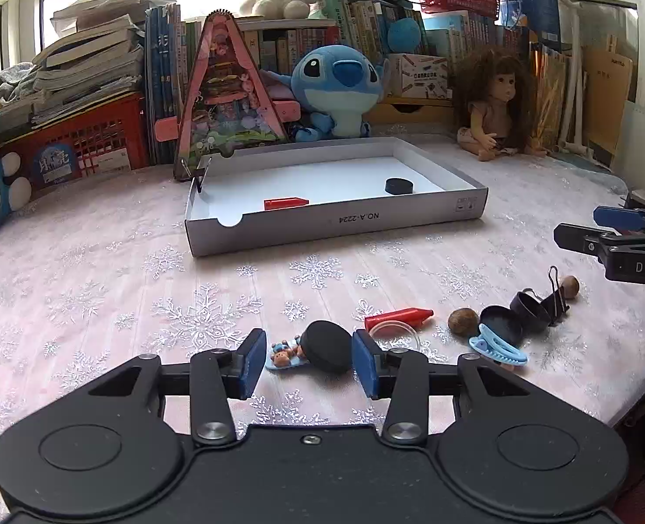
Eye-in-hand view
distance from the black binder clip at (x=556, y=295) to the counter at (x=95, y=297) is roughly 36.3 centimetres
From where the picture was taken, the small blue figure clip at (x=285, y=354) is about 17.0 centimetres away.
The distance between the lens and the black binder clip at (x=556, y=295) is 20.0 centimetres.
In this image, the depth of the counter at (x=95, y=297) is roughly 21.9 centimetres.
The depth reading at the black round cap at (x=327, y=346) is 16.9 centimetres.
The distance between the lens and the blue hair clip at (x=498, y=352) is 16.9 centimetres.
